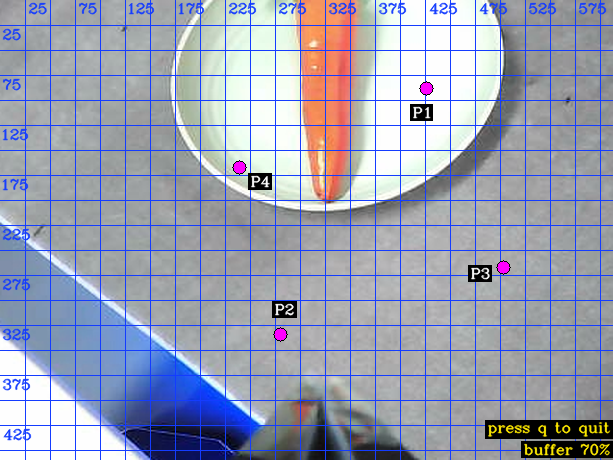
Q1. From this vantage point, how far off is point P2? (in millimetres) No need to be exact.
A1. about 351 millimeters

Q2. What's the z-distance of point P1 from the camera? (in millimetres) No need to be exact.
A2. about 399 millimeters

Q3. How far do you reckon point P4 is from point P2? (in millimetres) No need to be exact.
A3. about 107 millimeters

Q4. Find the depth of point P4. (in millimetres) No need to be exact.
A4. about 394 millimeters

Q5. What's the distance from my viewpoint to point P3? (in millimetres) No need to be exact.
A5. about 346 millimeters

